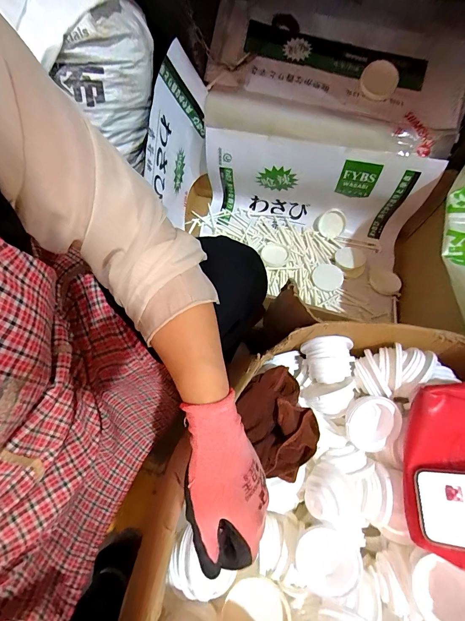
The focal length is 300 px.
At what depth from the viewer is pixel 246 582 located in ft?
1.223

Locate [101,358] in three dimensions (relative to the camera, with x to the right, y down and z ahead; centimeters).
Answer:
(-17.0, 6.1, 39.4)

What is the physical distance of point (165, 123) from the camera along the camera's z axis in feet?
2.075

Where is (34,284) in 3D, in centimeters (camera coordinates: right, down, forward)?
(-16.5, -2.1, 25.4)

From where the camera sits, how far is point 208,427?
256mm

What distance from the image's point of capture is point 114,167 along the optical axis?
9.84 inches

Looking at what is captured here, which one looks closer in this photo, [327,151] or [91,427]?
[91,427]

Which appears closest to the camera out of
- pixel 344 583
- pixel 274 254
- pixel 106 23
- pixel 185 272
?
pixel 185 272

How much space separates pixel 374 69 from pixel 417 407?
2.323 feet

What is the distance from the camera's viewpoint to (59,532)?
39.6 cm

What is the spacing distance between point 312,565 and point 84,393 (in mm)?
347

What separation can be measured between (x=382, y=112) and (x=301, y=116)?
17.9cm

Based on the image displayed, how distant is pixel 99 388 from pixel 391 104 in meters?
0.824

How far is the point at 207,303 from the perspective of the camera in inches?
11.88

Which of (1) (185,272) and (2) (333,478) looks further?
(2) (333,478)

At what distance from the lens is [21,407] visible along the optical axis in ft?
0.852

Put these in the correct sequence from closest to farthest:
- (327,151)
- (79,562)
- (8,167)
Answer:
1. (8,167)
2. (79,562)
3. (327,151)

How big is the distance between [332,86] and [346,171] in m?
0.184

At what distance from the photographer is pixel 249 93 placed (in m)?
0.668

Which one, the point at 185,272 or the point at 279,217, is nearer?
the point at 185,272

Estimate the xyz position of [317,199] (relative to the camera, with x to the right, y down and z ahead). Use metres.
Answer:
(0.239, -0.314, 0.859)

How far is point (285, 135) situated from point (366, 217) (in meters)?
0.336

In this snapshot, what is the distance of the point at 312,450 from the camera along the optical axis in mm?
374
